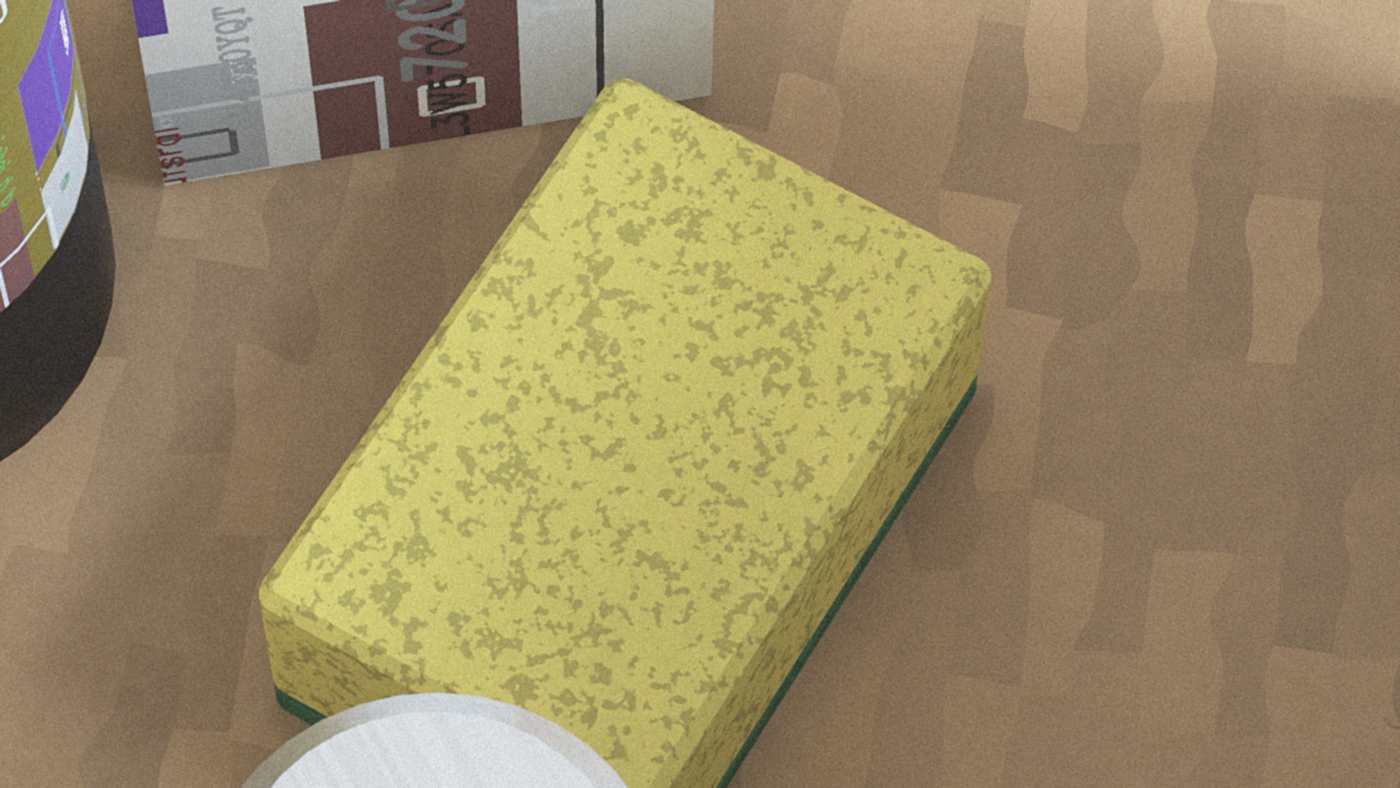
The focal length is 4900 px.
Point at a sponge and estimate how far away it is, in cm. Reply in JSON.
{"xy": [638, 451], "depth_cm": 67.5}
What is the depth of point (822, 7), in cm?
75.2
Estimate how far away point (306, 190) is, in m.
0.737
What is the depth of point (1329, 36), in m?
0.751
